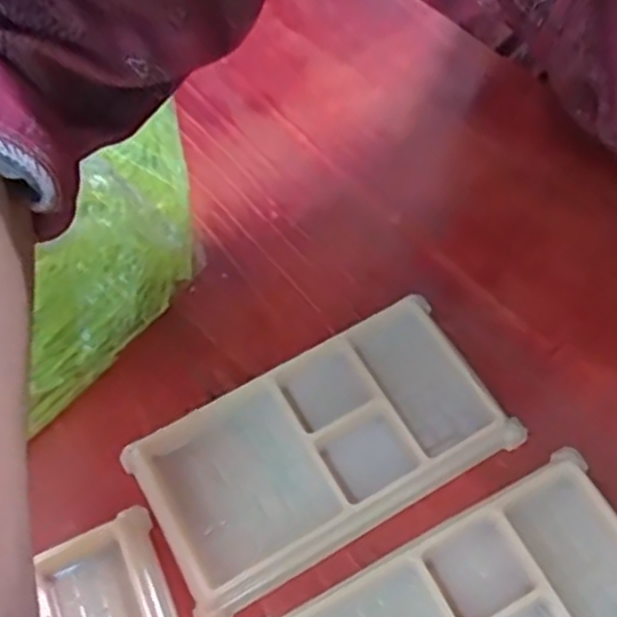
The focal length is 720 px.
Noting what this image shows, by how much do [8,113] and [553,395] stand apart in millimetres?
209

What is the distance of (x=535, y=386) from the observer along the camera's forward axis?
28.1cm

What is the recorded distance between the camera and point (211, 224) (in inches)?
13.77

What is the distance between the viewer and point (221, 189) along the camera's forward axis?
36.1 cm

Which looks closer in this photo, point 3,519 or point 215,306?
point 3,519

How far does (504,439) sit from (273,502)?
0.091 metres

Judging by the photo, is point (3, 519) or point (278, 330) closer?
point (3, 519)

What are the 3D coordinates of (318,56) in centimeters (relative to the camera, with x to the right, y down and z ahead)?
(0.7, -13.4, 40.0)

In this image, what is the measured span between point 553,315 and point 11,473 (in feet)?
0.711

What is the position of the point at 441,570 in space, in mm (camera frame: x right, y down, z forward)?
(47, 93, 246)

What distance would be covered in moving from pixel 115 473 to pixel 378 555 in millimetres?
108

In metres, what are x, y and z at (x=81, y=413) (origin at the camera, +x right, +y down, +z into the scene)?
(-0.091, 0.043, 0.300)

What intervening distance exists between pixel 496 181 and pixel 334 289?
0.321 feet

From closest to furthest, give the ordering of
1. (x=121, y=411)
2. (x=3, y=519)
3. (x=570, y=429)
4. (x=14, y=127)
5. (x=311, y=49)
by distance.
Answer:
(x=3, y=519) → (x=14, y=127) → (x=570, y=429) → (x=121, y=411) → (x=311, y=49)

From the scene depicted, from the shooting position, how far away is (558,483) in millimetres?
254

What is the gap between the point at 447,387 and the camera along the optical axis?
11.31 inches

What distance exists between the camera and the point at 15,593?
163mm

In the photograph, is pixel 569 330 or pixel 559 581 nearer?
pixel 559 581

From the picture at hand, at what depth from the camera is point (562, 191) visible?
13.10 inches

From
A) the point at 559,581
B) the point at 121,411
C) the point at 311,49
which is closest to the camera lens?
the point at 559,581

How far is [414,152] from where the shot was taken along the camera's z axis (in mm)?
361

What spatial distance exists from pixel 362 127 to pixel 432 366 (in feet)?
0.474

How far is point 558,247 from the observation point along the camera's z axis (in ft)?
1.040
